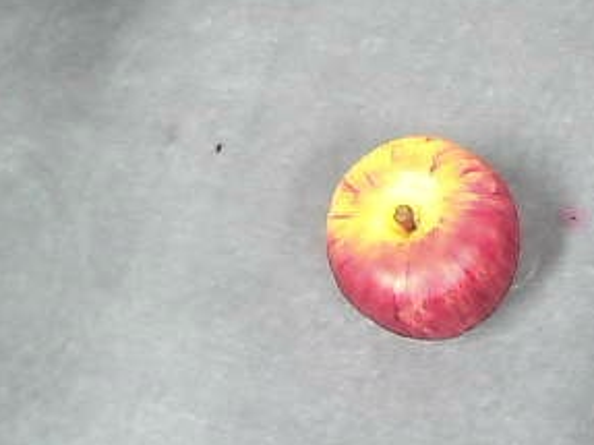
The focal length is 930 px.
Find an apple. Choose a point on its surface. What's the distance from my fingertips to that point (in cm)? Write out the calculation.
Where the fingertips would meet: pixel (309, 398), depth ≈ 13.4 cm
Apple: pixel (423, 236), depth ≈ 32.2 cm
Forward = object depth - fingertip depth = 32.2 - 13.4 = 18.8 cm
Right of the fingertips ≈ 3.9 cm
Down from the fingertips ≈ -1.9 cm
Straight-line distance = √(forward² + right² + down²) = √(18.8² + 3.9² + (-1.9)²) = 19.3 cm
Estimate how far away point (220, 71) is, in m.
0.44
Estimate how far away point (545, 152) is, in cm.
39.2
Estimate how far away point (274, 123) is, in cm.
42.5
